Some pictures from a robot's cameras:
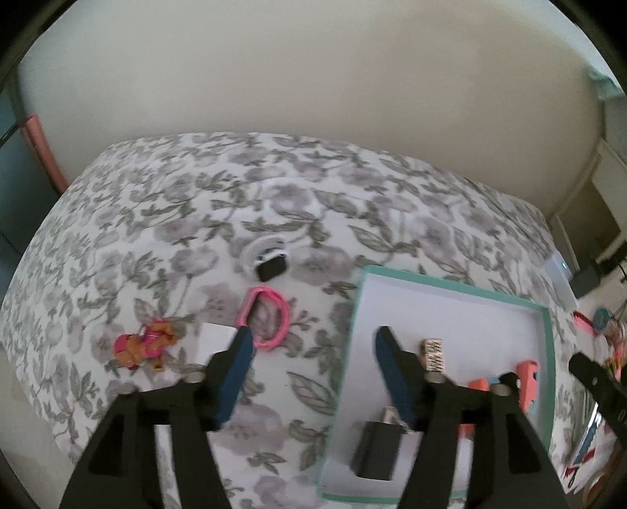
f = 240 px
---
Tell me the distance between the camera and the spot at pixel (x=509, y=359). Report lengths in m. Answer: 0.206
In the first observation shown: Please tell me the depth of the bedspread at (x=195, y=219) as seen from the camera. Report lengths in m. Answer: 0.298
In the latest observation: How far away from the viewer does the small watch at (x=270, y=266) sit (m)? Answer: 0.248
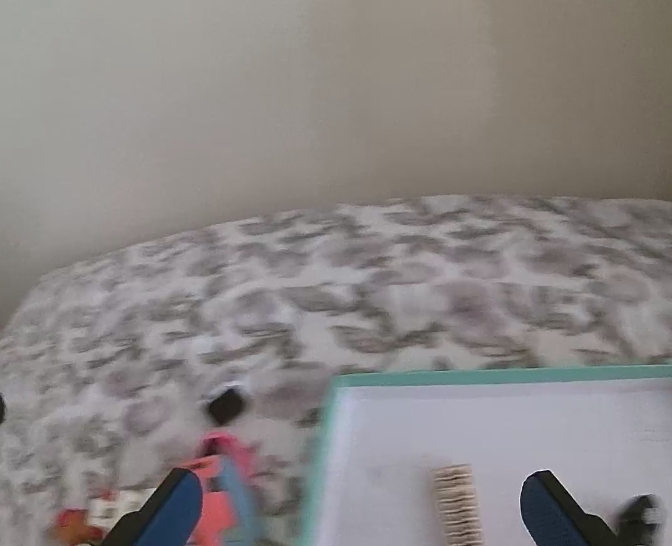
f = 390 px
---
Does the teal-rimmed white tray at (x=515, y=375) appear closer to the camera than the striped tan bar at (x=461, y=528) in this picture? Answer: no
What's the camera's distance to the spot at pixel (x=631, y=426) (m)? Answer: 0.195
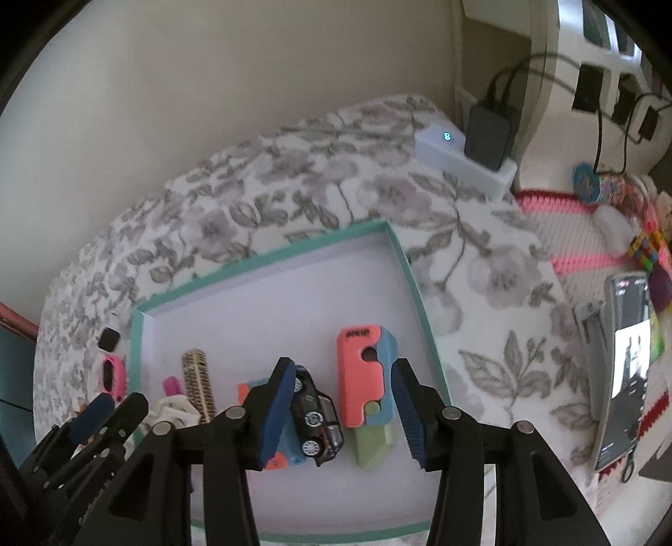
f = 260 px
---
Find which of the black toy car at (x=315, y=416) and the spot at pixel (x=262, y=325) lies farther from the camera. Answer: spot at pixel (x=262, y=325)
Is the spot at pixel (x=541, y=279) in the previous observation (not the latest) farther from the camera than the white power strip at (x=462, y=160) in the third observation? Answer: yes
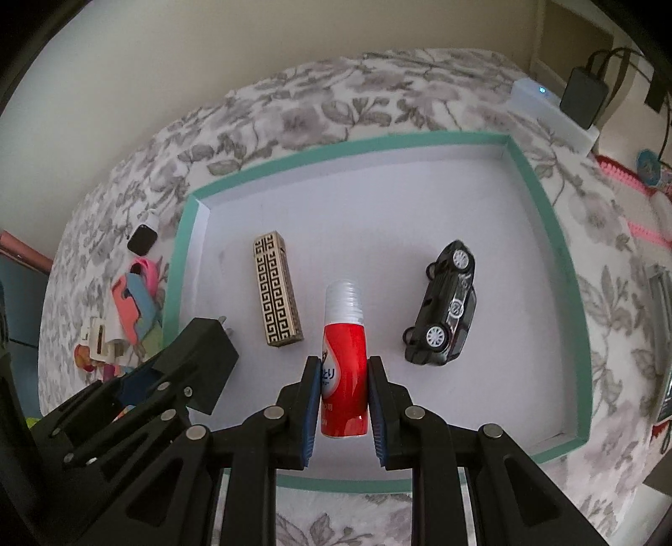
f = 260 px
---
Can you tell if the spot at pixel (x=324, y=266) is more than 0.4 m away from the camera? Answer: no
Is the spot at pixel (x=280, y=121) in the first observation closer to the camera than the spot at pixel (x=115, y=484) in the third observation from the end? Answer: no
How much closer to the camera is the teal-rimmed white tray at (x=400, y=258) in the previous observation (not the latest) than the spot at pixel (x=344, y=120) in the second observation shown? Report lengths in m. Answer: 0.287
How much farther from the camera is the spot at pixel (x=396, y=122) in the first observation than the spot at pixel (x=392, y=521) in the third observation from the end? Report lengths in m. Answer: 0.185
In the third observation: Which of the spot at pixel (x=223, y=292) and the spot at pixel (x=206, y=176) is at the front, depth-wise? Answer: spot at pixel (x=223, y=292)
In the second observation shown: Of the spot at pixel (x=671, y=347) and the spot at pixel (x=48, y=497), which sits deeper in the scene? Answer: spot at pixel (x=48, y=497)
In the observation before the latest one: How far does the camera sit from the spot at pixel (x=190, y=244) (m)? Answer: 0.281
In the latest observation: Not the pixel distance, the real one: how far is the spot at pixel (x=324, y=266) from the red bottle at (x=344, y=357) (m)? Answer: 0.085
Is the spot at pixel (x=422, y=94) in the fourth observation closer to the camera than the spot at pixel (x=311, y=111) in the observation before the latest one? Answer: yes
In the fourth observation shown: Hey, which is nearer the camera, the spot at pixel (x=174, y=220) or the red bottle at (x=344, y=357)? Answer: red bottle at (x=344, y=357)
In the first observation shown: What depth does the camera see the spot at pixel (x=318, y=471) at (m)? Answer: 0.161
